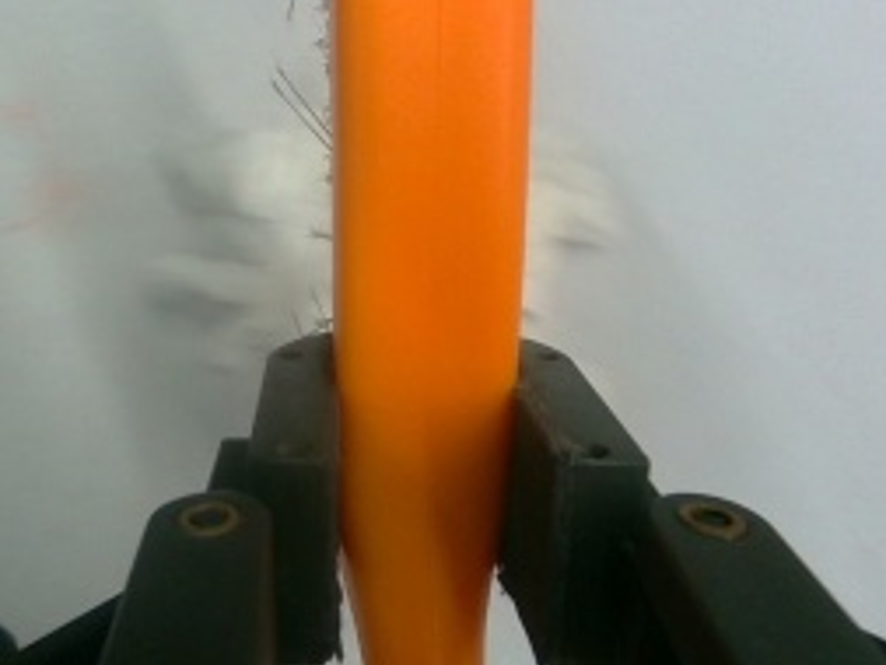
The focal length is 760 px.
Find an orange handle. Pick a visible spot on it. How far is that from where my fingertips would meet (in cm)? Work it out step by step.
Where the fingertips would meet: at (405, 400), depth ~ 11.2 cm
Orange handle: at (432, 12), depth ~ 7.9 cm
Ahead = object depth - fingertip depth = 7.9 - 11.2 = -3.3 cm
Right of the fingertips ~ 0.0 cm
Down from the fingertips ~ -4.2 cm
Straight-line distance = sqrt(ahead**2 + right**2 + down**2) = sqrt((-3.3)**2 + 0.0**2 + (-4.2)**2) = 5.3 cm
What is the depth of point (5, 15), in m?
0.256
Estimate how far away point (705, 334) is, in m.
0.238
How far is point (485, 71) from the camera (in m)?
0.081
